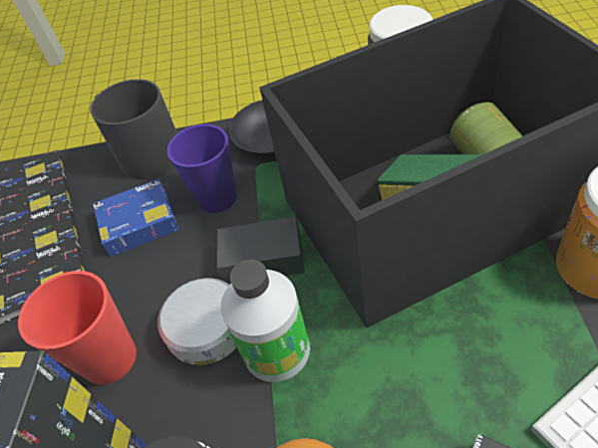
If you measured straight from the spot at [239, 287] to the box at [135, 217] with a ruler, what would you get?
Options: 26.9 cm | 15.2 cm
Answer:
26.9 cm
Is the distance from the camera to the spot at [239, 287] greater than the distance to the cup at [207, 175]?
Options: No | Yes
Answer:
No
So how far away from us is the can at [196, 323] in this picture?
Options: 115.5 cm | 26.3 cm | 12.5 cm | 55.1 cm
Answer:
55.1 cm
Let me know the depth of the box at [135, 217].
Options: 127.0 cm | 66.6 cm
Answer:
66.6 cm
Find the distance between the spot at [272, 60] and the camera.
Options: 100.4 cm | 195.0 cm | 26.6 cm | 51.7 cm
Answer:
195.0 cm
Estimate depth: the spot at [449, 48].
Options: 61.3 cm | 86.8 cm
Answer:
61.3 cm
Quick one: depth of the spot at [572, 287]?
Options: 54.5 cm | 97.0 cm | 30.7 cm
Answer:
54.5 cm
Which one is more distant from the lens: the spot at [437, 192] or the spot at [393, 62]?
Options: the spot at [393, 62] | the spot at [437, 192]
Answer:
the spot at [393, 62]
